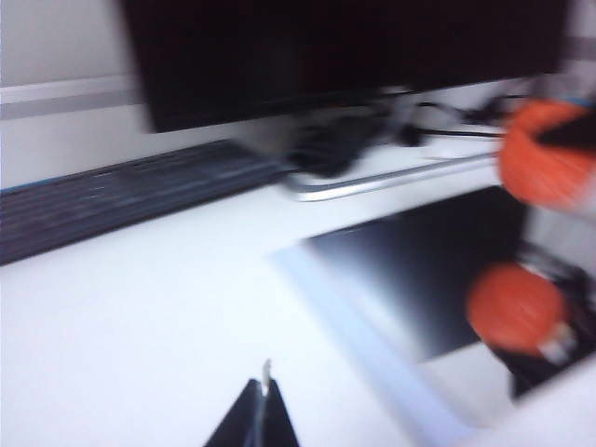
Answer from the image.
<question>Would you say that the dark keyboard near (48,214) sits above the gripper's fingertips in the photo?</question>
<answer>Yes.</answer>
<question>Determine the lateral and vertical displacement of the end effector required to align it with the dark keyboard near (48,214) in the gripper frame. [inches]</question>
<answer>Aligning the claw with the dark keyboard near (48,214) in the gripper's frame takes 8.7 in to the left and 3.7 in down.</answer>
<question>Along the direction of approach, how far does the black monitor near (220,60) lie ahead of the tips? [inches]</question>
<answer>The approach-axis offset between the TCP and the black monitor near (220,60) is 13.8 in.</answer>
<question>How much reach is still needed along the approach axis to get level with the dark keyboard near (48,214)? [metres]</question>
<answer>The fingertips would come level with the dark keyboard near (48,214) after a forward move of 0.266 m.</answer>
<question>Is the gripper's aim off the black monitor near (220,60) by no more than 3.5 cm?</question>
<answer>No</answer>
